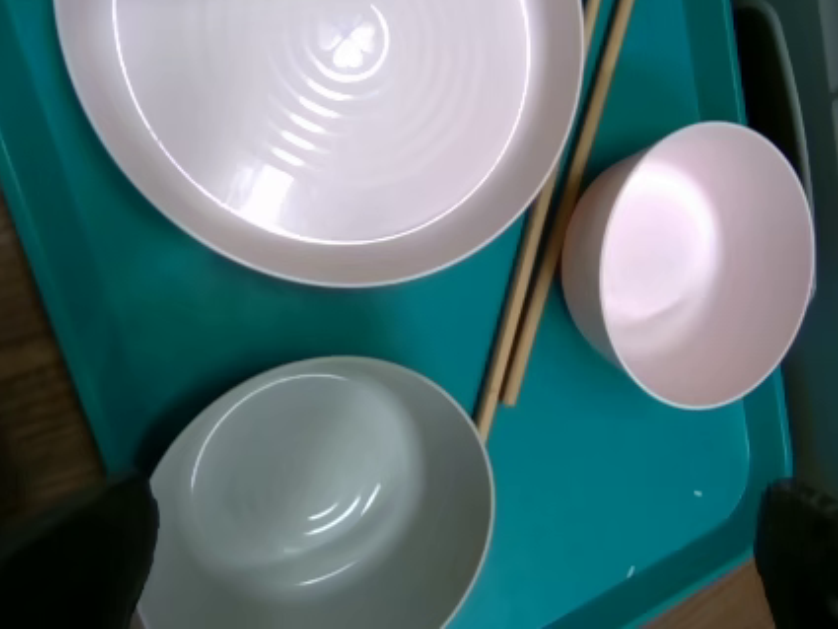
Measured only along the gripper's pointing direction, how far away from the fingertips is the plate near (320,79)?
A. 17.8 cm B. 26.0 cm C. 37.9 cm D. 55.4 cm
A
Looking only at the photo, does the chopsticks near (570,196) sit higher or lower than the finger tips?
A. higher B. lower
A
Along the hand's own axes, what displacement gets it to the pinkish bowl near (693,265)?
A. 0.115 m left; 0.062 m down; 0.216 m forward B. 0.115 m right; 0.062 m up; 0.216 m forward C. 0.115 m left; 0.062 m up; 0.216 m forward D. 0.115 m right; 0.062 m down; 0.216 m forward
D
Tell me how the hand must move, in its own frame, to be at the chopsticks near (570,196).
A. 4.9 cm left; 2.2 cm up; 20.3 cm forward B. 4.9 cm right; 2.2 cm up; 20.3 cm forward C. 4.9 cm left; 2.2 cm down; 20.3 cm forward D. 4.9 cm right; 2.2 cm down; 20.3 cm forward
D
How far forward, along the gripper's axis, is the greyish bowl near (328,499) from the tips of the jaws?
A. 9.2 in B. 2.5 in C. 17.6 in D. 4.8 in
D
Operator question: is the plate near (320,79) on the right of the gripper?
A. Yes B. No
B
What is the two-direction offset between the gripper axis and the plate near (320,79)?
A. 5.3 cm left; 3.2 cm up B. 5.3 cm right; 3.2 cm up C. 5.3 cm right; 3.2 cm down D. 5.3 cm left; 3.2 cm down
A
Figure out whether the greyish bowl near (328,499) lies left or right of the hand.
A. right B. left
B
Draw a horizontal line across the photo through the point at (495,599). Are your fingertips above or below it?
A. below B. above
B
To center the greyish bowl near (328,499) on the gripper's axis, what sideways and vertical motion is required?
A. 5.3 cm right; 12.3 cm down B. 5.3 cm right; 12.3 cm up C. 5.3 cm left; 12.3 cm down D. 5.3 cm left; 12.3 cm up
C
